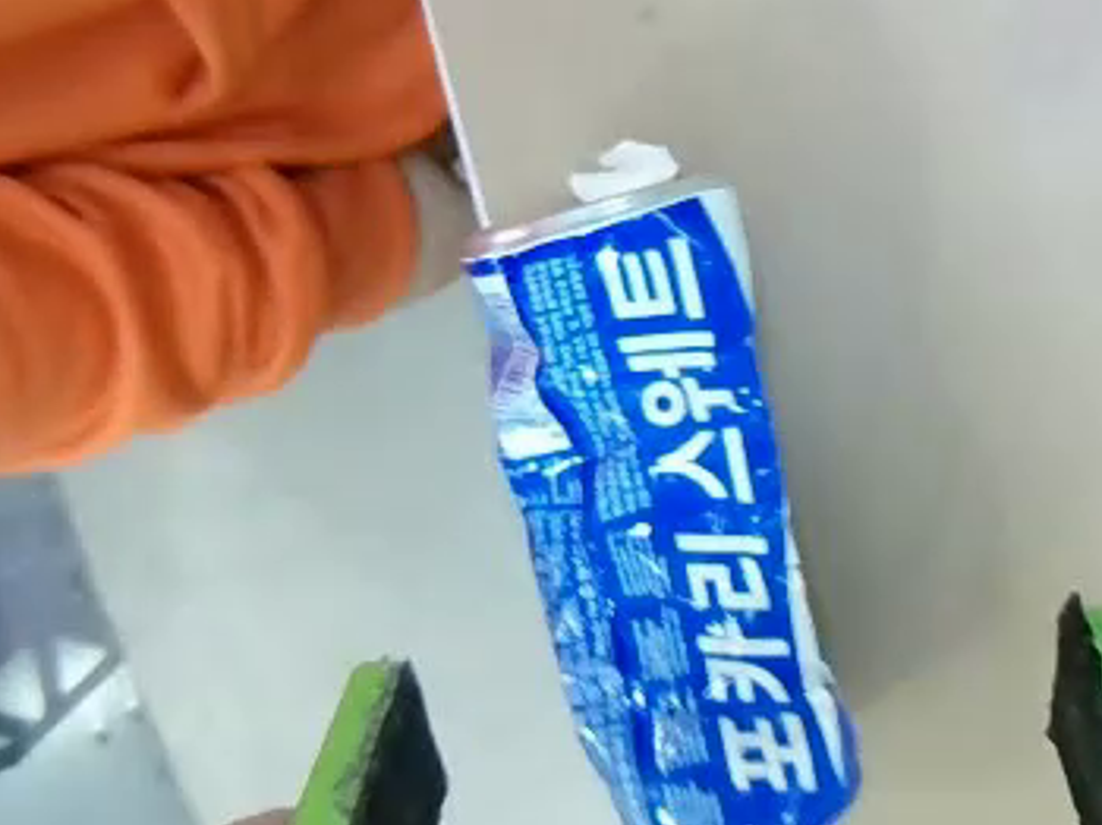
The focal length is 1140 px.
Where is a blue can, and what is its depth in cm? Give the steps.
Pixel: (662, 536)
Edges: (528, 541), (787, 484)
Apparent size = √((787 - 528)² + (541 - 484)²) = 265 px
Actual size ≈ 4.9 cm
Distance from the camera = focal length × actual size / apparent size = 1140 × 4.9 / 265 = 21.1 cm
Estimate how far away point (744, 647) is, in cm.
20.2
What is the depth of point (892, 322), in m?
0.23
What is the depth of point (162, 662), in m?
1.39
